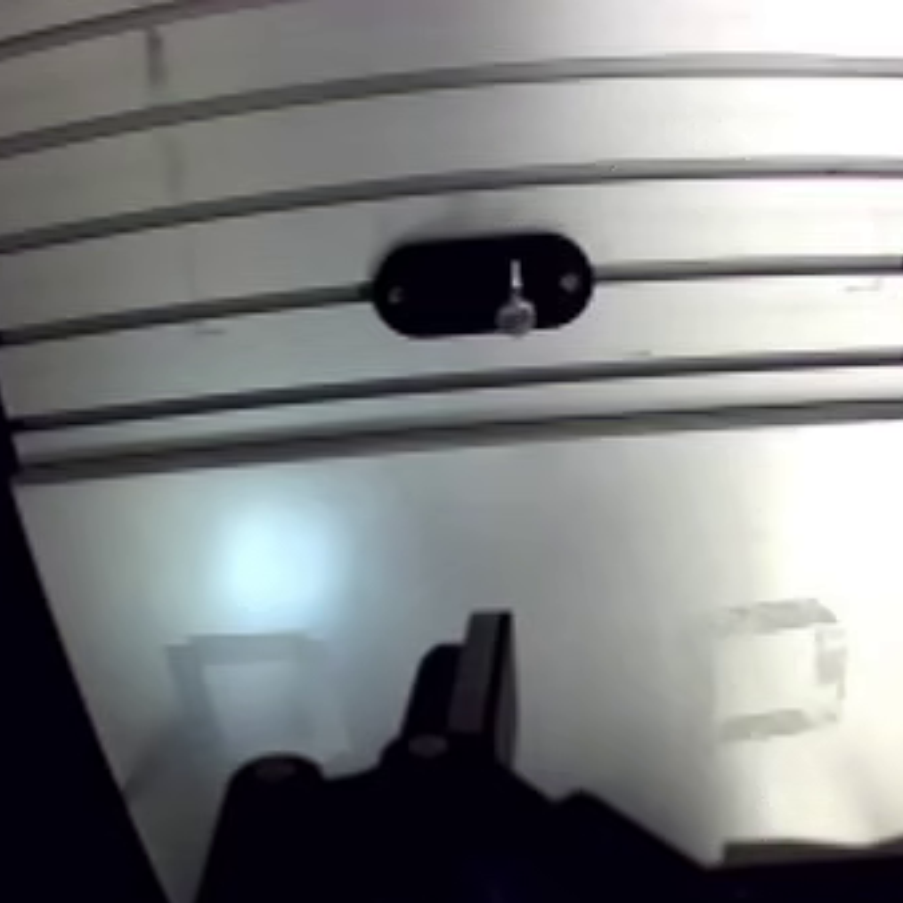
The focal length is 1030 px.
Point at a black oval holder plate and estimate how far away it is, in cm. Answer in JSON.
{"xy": [444, 276], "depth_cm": 46.9}
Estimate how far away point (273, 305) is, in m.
0.48
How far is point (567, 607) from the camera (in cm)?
55.7
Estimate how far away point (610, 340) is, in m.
0.50
